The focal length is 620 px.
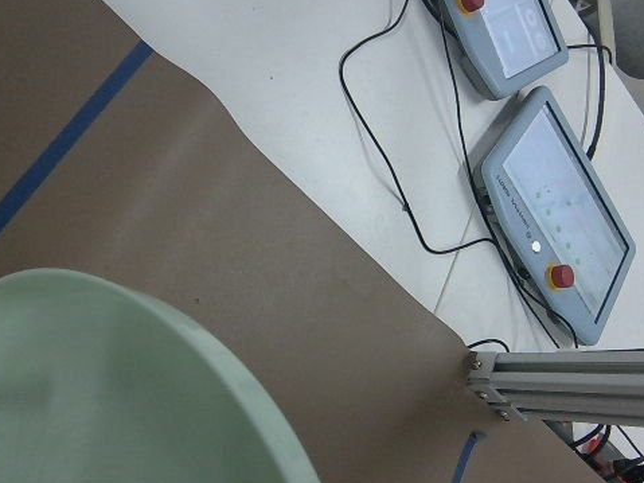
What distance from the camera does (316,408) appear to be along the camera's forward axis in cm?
44.0

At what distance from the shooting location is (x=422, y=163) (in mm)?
711

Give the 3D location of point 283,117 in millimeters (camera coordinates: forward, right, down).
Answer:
(592, -37, -118)

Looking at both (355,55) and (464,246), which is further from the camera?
(464,246)

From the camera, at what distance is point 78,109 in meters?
0.361

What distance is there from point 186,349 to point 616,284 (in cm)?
83.3

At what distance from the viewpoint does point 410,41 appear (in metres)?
0.729

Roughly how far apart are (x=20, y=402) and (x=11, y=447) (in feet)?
0.058

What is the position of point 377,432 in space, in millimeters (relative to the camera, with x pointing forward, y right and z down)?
(471, 41, 143)

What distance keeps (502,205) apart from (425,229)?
109 millimetres

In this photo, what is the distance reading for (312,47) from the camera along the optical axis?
628 millimetres

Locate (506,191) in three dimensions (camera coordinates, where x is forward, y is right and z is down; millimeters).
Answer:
(752, 220, -60)

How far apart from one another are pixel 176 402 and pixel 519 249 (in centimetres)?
62.1

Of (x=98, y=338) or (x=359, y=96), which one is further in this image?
(x=359, y=96)

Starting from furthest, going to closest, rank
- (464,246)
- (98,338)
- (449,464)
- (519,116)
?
(519,116) > (464,246) > (449,464) > (98,338)

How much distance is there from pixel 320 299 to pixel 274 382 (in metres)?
0.070

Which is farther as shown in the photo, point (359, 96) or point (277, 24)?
point (359, 96)

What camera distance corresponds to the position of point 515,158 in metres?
0.777

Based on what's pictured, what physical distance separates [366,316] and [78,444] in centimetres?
28.6

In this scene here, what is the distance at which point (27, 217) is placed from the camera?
1.100 ft

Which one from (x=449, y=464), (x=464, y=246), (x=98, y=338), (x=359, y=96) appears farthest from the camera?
(x=464, y=246)

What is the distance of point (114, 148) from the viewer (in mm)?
372

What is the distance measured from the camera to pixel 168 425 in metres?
0.202
